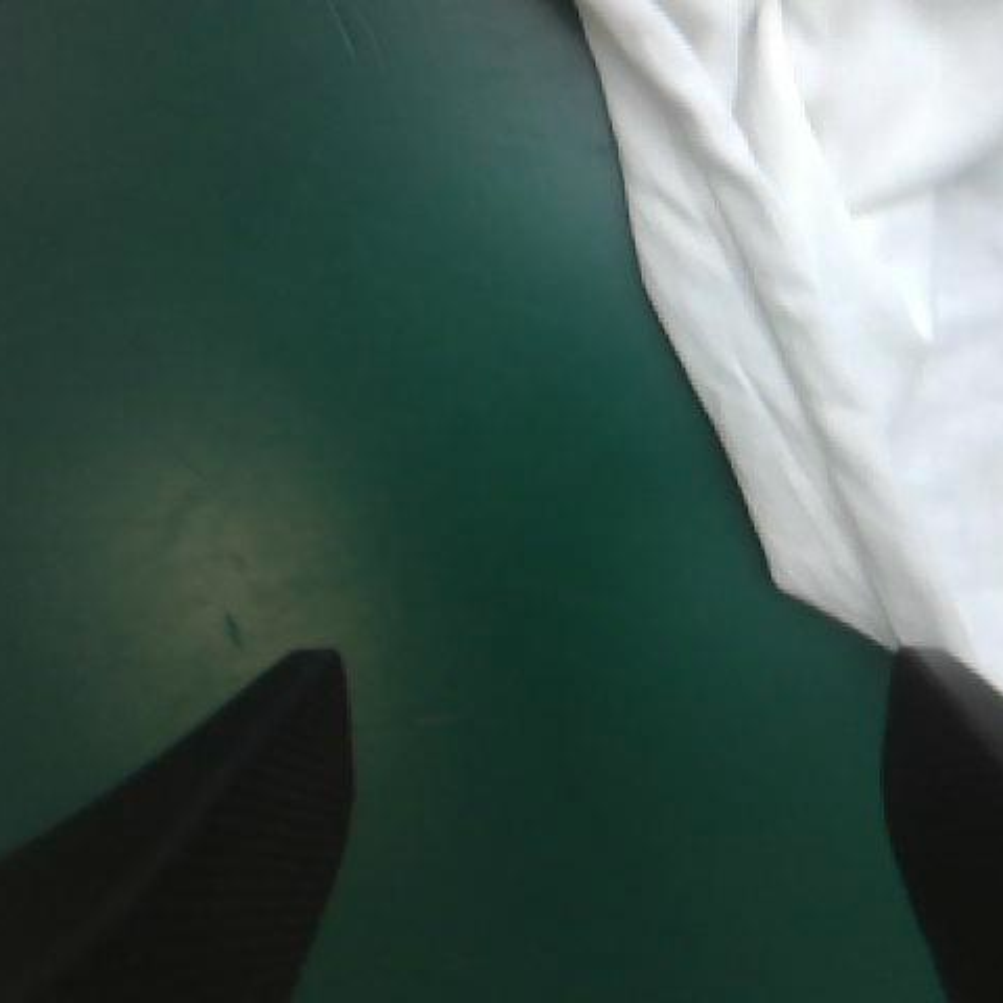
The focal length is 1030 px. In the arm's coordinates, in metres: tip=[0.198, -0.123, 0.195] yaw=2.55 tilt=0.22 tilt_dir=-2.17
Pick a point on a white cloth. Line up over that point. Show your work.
White cloth: pixel (891, 197)
Spot straight below the gripper: (622, 515)
Offset right in the picture: about 0.059 m
Offset up in the picture: about 0.068 m
Picture right, in the arm's axes = (cos(yaw), sin(yaw)) = (cos(2.55), sin(2.55)) = (-0.830, 0.558)
Picture up, in the arm's axes = (-sin(yaw), cos(yaw)) = (-0.558, -0.830)
Move = offset right * picture right + offset up * picture up = 0.059 * (-0.830, 0.558) + 0.068 * (-0.558, -0.830) = (-0.087, -0.024) m
Goal = tip + move = (0.198, -0.123) + (-0.087, -0.024) = (0.111, -0.147) m
Length of the move = sqrt((-0.087)^2 + (-0.024)^2) = 0.090 m
Lined up already (within 0.02 m)? 0.090 >= 0.02, so no
